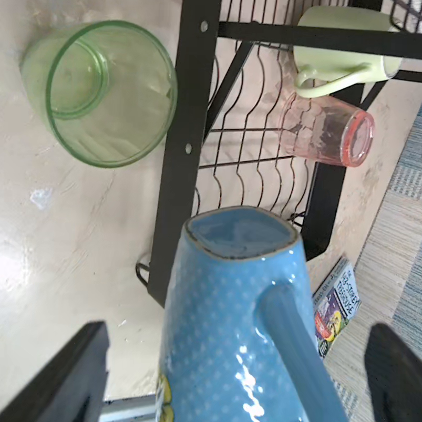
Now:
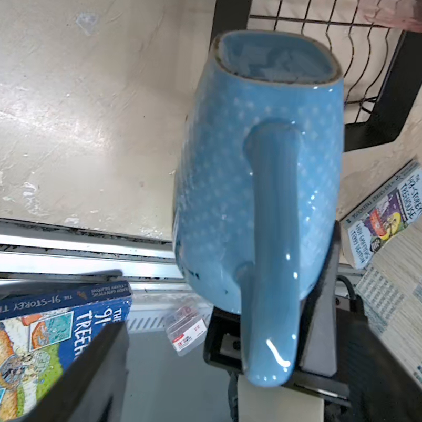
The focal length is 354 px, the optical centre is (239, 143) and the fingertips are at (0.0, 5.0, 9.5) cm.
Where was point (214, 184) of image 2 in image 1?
[214, 366]
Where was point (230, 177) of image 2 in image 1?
[230, 356]
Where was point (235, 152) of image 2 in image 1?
[230, 329]
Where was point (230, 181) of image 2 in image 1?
[232, 359]
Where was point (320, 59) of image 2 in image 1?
[279, 226]
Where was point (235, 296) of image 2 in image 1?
out of view
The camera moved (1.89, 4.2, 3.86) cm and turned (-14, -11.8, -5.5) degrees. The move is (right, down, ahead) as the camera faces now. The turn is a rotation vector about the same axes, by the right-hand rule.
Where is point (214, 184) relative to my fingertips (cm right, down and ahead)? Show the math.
Match in image 1: (214, 366)
Lens distortion: small, but non-square pixels can throw off triangulation
Estimated depth ≈ 13.0 cm
Right of the camera = (x - centre x) * depth / focal length = (214 - 239) * 13.0 / 354 = -0.9 cm
Down from the camera = (y - centre y) * depth / focal length = (184 - 143) * 13.0 / 354 = 1.5 cm
From the fingertips = (right, down, depth) - fingertips = (-0.9, 1.5, 13.0) - (0.0, 5.0, 9.5) = (-0.9, -3.5, 3.5) cm
Between the fingers? no
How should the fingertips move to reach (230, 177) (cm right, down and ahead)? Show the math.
Match in image 1: (230, 356)
Lens distortion: small, but non-square pixels can throw off triangulation
Estimated depth ≈ 12.7 cm
Right of the camera = (x - centre x) * depth / focal length = (230 - 239) * 12.7 / 354 = -0.3 cm
Down from the camera = (y - centre y) * depth / focal length = (177 - 143) * 12.7 / 354 = 1.2 cm
From the fingertips = (right, down, depth) - fingertips = (-0.3, 1.2, 12.7) - (0.0, 5.0, 9.5) = (-0.3, -3.8, 3.2) cm
Between the fingers? no
